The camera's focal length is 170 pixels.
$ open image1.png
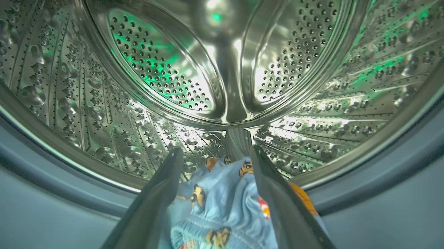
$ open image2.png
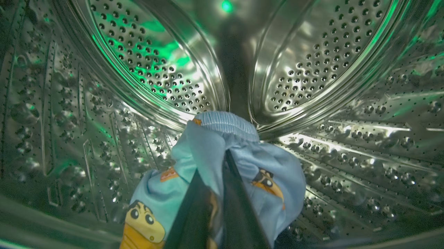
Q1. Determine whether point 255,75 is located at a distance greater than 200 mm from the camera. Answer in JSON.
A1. {"estimate": true}

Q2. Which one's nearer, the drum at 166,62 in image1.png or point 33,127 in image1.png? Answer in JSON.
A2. {"estimate": "point 33,127 in image1.png"}

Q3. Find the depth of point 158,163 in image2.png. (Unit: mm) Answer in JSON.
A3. {"estimate_mm": 324}

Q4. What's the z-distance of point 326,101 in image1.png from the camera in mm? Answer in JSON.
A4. {"estimate_mm": 349}

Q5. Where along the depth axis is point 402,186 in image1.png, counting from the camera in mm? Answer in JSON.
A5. {"estimate_mm": 112}

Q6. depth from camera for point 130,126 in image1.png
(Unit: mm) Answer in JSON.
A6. {"estimate_mm": 364}

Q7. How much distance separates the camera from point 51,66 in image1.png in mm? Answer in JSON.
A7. {"estimate_mm": 254}

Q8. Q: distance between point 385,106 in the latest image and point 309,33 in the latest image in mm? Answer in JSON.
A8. {"estimate_mm": 158}

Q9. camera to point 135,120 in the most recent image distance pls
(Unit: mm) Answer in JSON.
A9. {"estimate_mm": 355}

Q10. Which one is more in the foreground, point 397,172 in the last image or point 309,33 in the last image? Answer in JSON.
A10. {"estimate": "point 397,172 in the last image"}

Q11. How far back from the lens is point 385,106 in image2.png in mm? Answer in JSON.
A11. {"estimate_mm": 246}

